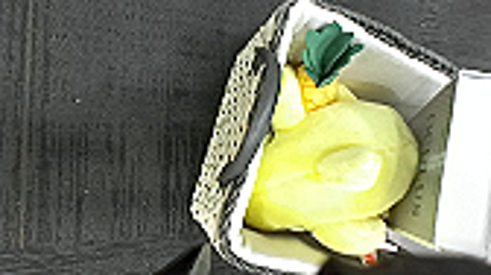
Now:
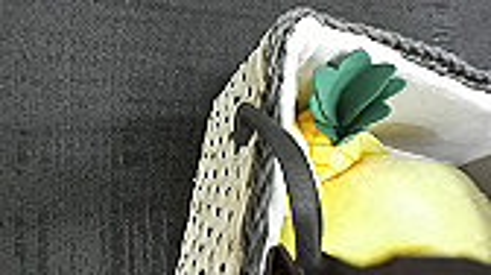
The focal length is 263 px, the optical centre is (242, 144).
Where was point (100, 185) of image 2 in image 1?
[159, 109]
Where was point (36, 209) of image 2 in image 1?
[118, 119]
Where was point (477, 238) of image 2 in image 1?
[391, 145]
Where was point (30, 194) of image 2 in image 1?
[115, 109]
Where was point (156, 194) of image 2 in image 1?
[195, 120]
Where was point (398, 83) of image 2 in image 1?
[358, 47]
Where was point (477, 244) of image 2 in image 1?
[390, 147]
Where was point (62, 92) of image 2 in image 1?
[135, 42]
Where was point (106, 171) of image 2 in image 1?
[163, 100]
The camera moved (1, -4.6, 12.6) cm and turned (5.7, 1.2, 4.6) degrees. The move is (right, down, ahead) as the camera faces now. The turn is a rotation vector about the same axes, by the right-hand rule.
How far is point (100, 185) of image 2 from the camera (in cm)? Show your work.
In image 1: (159, 109)
Lens distortion: small
With the camera's turn undone = (159, 109) rotated by (-5.7, -1.2, -4.6) degrees = (152, 142)
Parallax in x = 152 − 100 = 52 px
Pixels from centre = 152 − 242 = -90 px
Depth = (focal length × move right − pixels from centre × move ahead) / parallax = (263 × 1 − (-90) × 12.6) / 52 = (263 − (-1134)) / 52 = 1397 / 52 = 26.9 cm
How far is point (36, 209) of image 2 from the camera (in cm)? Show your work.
In image 1: (118, 119)
Lens distortion: small
With the camera's turn undone = (118, 119) rotated by (-5.7, -1.2, -4.6) degrees = (111, 155)
Parallax in x = 111 − 36 = 75 px
Pixels from centre = 111 − 242 = -131 px
Depth = (focal length × move right − pixels from centre × move ahead) / parallax = (263 × 1 − (-131) × 12.6) / 75 = (263 − (-1650.6)) / 75 = 1913.6 / 75 = 25.5 cm
